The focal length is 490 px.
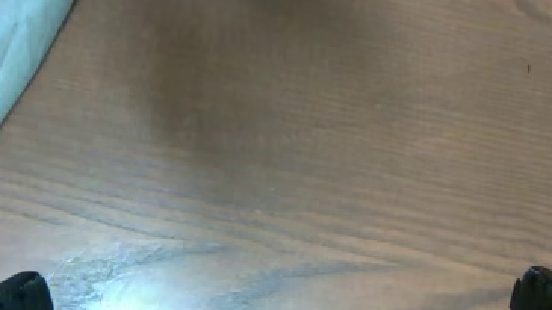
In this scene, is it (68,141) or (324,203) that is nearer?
(68,141)

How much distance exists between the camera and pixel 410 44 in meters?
0.32

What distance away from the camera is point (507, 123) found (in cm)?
33.3

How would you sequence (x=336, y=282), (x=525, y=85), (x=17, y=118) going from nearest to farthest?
(x=17, y=118), (x=336, y=282), (x=525, y=85)

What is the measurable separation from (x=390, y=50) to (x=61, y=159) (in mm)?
214

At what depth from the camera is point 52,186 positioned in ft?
0.92

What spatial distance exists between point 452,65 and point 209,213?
7.41 inches

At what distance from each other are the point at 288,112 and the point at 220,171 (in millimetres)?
56

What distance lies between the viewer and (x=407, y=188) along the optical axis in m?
0.32

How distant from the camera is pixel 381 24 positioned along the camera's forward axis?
320 mm

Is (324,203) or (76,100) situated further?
(324,203)

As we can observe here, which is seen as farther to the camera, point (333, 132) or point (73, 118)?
point (333, 132)

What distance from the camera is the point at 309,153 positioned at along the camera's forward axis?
30.8 cm

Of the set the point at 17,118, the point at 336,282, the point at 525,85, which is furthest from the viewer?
the point at 525,85

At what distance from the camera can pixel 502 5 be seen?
1.102ft

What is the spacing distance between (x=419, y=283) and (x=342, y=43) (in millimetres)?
162

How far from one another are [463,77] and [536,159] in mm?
77

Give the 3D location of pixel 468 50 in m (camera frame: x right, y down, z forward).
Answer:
(0.132, -0.072, 0.330)

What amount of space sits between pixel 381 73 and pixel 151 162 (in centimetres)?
15.6

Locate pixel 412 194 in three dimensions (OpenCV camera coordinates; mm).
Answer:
(88, 25, 319)

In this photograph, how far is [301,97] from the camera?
0.31 meters

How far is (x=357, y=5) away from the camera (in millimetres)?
317

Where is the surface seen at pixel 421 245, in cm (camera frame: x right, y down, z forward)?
(9.3, 5.8, 31.9)
